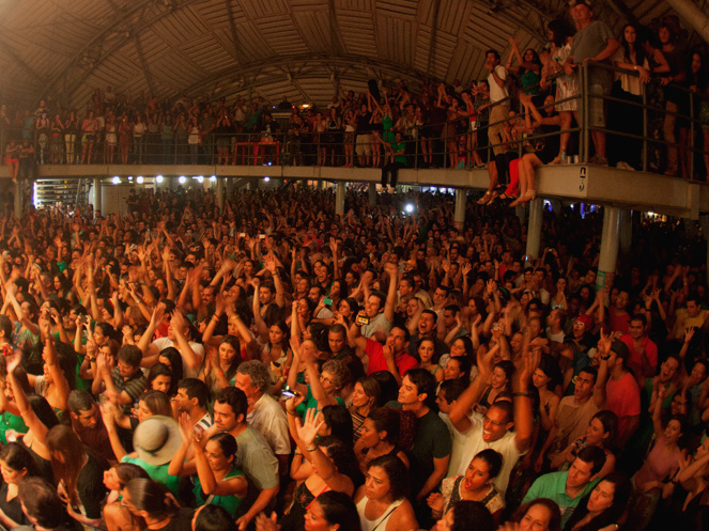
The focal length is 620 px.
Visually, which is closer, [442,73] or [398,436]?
[398,436]

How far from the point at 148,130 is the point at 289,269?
414 inches

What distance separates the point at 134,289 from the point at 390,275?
247 centimetres

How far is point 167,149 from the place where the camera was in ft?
55.4

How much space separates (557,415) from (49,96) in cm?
1988

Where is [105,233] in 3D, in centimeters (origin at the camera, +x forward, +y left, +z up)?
(1109, 447, 58)

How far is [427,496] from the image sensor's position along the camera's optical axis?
307cm

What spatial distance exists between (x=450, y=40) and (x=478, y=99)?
9.00m

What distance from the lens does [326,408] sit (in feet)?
9.80

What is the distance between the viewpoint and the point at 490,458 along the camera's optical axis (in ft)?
8.86

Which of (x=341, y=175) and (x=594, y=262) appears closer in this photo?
(x=594, y=262)

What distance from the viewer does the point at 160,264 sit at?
755 cm

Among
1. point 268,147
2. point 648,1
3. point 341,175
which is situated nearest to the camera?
point 648,1

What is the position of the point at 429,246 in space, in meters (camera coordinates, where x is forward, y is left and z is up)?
(8.50, -1.03, 0.26)

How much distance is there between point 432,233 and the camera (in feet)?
33.5

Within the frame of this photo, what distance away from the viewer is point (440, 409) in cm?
345

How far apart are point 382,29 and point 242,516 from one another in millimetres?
16615

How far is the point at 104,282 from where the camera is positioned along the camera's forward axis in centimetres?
685

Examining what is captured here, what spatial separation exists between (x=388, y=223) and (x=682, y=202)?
567 cm

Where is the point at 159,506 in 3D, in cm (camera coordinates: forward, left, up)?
(257, 81, -100)

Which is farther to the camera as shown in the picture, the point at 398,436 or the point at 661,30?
the point at 661,30

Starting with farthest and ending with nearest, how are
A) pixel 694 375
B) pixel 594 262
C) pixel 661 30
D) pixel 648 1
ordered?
pixel 648 1, pixel 594 262, pixel 661 30, pixel 694 375

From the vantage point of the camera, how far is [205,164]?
16.5m
